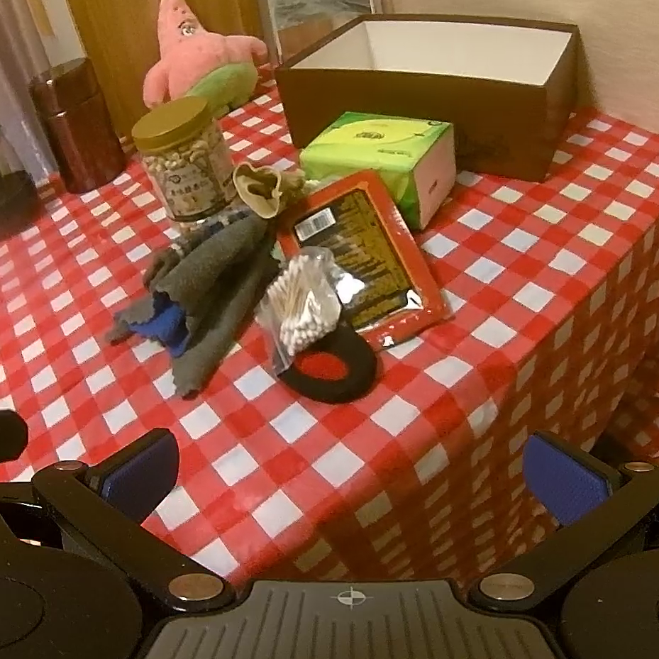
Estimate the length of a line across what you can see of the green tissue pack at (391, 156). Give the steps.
True span ≈ 14.5 cm
Edges: (328, 126), (451, 186)
Span in pixels = √((451 − 328)² + (186 − 126)²) = 137 px
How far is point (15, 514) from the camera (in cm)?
7.9
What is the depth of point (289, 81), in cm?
62.0
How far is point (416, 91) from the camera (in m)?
0.548
